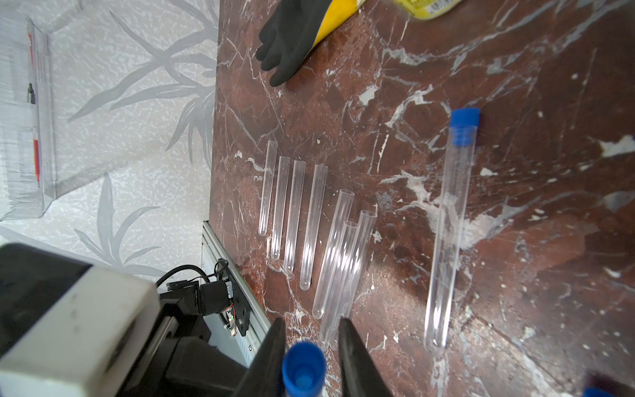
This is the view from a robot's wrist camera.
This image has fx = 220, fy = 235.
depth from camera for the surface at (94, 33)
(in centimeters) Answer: The depth is 49.9 cm.
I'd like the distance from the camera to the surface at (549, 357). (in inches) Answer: Around 4.8 in.
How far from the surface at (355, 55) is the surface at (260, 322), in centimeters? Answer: My estimate is 41.3 cm.
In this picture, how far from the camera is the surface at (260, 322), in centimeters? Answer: It's 40.9 cm away.
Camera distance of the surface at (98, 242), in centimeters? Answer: Estimated at 60.6 cm.
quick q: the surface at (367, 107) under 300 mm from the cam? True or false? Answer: True
